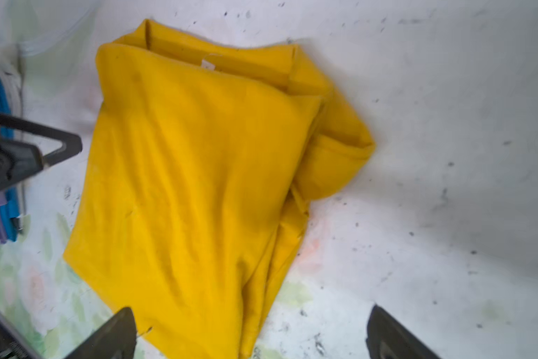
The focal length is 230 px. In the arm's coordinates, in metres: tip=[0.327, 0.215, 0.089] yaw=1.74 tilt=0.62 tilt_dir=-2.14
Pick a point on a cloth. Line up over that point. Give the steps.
Cloth: pixel (219, 147)
Going straight down, the gripper lands at: (300, 256)
Gap right in the picture ≈ -0.047 m
Gap up in the picture ≈ 0.070 m
Picture right, in the arm's axes = (cos(yaw), sin(yaw)) = (cos(1.74), sin(1.74)) = (-0.168, 0.986)
Picture up, in the arm's axes = (-sin(yaw), cos(yaw)) = (-0.986, -0.168)
Move = gap right × picture right + gap up × picture up = -0.047 × (-0.168, 0.986) + 0.070 × (-0.986, -0.168) = (-0.061, -0.058) m
New position = tip + move = (0.327, 0.215) + (-0.061, -0.058) = (0.266, 0.157) m
Length of the move = √((-0.061)² + (-0.058)²) = 0.084 m
Lined up before the move (within 0.02 m)? 0.084 ≥ 0.02, so no
